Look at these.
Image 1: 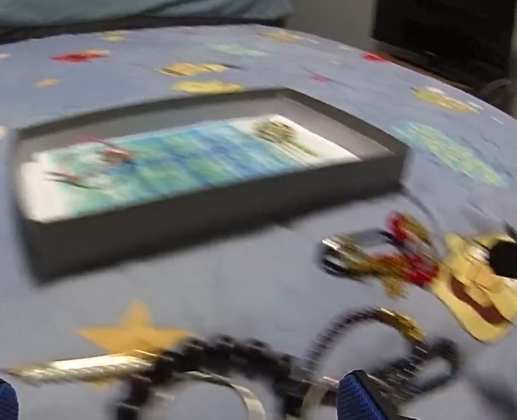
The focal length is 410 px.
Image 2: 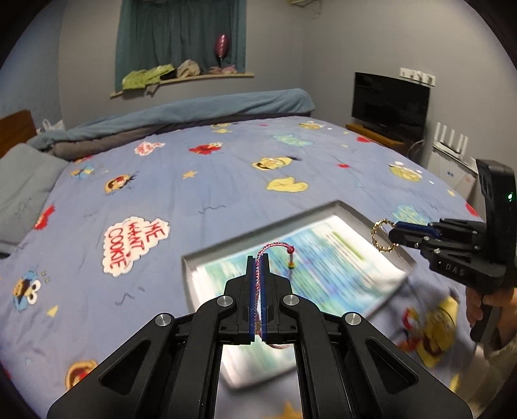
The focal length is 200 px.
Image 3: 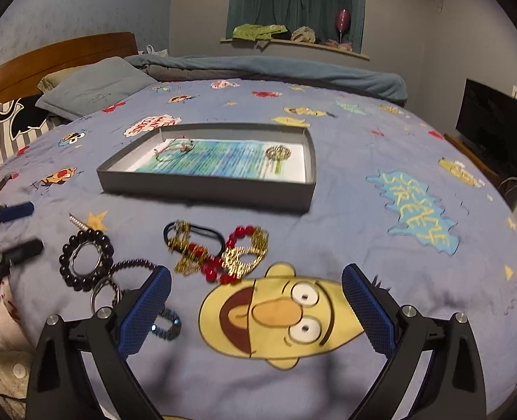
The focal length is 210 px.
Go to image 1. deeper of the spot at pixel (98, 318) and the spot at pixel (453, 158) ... spot at pixel (453, 158)
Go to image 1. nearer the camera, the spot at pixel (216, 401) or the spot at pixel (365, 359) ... spot at pixel (216, 401)
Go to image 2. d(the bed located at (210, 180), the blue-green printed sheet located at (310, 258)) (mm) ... 327
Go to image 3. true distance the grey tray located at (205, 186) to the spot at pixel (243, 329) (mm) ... 145
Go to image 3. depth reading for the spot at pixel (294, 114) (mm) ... 538
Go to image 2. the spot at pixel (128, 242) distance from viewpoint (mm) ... 316
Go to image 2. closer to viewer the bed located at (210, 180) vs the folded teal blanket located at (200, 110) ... bed
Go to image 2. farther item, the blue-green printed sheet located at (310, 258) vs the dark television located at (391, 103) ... dark television
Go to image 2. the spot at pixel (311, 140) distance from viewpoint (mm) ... 753
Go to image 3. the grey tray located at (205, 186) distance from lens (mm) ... 219
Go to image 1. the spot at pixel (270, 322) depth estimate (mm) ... 203
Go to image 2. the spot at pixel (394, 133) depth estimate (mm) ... 1174
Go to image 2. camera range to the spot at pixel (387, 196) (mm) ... 419
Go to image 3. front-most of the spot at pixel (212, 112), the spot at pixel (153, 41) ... spot at pixel (212, 112)
